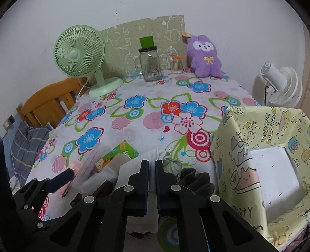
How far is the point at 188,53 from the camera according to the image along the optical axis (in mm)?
459

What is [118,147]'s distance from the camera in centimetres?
20.8

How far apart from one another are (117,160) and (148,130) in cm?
11.6

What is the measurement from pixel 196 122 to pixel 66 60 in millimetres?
467

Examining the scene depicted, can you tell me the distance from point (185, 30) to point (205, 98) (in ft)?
1.26

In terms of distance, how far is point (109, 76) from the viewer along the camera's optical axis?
60.3 centimetres

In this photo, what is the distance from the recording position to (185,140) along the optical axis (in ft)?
0.77

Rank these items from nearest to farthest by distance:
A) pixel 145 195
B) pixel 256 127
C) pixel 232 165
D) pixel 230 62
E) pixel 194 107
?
1. pixel 145 195
2. pixel 232 165
3. pixel 256 127
4. pixel 194 107
5. pixel 230 62

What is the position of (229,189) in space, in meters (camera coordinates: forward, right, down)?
(0.103, 0.080, 0.066)

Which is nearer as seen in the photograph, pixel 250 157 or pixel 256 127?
pixel 250 157

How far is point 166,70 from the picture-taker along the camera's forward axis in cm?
57.7

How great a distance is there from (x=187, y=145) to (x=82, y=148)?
0.777 feet

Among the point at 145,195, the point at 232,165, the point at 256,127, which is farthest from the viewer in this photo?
the point at 256,127

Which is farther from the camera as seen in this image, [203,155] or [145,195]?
[203,155]

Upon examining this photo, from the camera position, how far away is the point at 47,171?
0.22 m

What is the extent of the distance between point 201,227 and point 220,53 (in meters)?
0.69

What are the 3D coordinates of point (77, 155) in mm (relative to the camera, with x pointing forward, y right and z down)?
(246, -181, 68)

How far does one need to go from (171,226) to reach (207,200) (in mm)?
100

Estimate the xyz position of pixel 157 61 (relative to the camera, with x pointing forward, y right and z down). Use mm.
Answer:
(440, 13, -250)

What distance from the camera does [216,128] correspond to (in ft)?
0.79

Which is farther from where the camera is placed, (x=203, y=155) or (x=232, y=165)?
(x=203, y=155)

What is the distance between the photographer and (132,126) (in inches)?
11.47

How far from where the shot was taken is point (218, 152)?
0.15 metres
